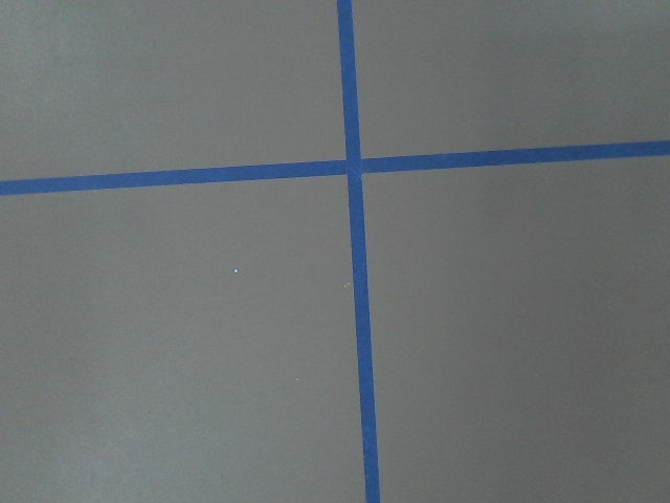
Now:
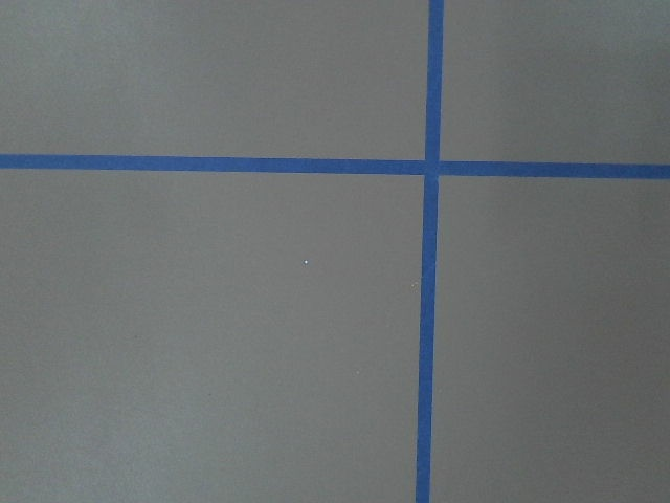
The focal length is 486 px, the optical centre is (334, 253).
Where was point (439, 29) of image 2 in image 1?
[349, 28]
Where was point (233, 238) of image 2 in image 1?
[161, 252]
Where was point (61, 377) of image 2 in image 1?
[0, 406]
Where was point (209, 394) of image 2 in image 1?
[149, 412]
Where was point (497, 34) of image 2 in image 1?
[408, 28]
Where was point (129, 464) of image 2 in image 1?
[74, 489]
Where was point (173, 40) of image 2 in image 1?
[86, 59]
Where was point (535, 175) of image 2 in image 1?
[458, 166]
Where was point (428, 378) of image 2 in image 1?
[368, 379]
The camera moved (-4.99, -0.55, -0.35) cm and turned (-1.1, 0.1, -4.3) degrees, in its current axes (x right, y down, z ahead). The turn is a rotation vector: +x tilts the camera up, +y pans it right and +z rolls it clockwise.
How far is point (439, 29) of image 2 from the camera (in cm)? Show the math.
Same point in image 1: (349, 28)
Lens distortion: small
With the camera's turn undone = (349, 28) rotated by (1.1, -0.1, 4.3) degrees = (366, 18)
Disparity in x = 366 - 439 = -73 px
Pixels from centre = 366 - 334 = 32 px
Depth = (focal length * move right - pixels from centre * move ahead) / disparity = (486 * (-4.99) - 32 * (-0.35)) / (-73) = (-2425.14 - (-11.2)) / (-73) = -2413.94 / (-73) = 33.1 cm
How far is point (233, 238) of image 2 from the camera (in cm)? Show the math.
Same point in image 1: (161, 252)
Lens distortion: small
With the camera's turn undone = (161, 252) rotated by (1.1, -0.1, 4.3) degrees = (161, 230)
Disparity in x = 161 - 233 = -72 px
Pixels from centre = 161 - 334 = -173 px
Depth = (focal length * move right - pixels from centre * move ahead) / disparity = (486 * (-4.99) - (-173) * (-0.35)) / (-72) = (-2425.14 - 60.55) / (-72) = -2485.69 / (-72) = 34.5 cm
